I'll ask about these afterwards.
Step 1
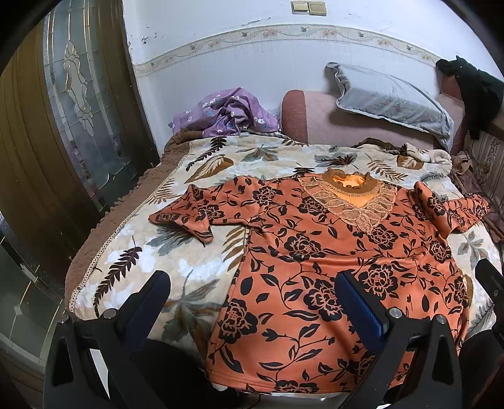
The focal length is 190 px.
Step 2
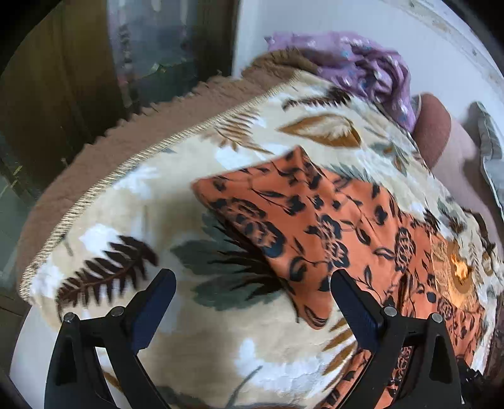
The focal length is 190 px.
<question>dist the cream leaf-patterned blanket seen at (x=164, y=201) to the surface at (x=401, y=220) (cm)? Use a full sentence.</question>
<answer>As the crow flies, the cream leaf-patterned blanket seen at (x=164, y=201) to the surface at (x=401, y=220) is 34.3 cm.</answer>
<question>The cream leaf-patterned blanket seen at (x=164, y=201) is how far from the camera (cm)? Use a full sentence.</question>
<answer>From the viewpoint of this photo, the cream leaf-patterned blanket seen at (x=164, y=201) is 20.6 cm away.</answer>
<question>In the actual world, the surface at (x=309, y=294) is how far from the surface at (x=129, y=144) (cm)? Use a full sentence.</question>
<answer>Taking depth into account, the surface at (x=309, y=294) and the surface at (x=129, y=144) are 31.2 cm apart.</answer>
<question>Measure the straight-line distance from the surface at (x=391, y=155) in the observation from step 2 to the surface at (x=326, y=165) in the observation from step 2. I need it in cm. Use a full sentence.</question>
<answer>The estimated distance from the surface at (x=326, y=165) in the observation from step 2 to the surface at (x=391, y=155) in the observation from step 2 is 21.6 cm.</answer>
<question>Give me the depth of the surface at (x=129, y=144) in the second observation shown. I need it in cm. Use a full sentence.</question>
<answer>The camera sees the surface at (x=129, y=144) in the second observation shown at a depth of 24.4 cm.</answer>
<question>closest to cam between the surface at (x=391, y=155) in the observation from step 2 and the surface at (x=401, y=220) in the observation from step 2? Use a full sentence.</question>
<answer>The nearer to the camera, of the surface at (x=391, y=155) in the observation from step 2 and the surface at (x=401, y=220) in the observation from step 2, is the surface at (x=401, y=220) in the observation from step 2.</answer>
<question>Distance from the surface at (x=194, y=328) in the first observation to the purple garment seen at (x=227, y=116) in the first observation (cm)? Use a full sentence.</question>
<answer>The segment joining the purple garment seen at (x=227, y=116) in the first observation and the surface at (x=194, y=328) in the first observation has a length of 73.1 cm.</answer>
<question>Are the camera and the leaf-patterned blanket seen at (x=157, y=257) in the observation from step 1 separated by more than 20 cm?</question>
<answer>Yes.</answer>
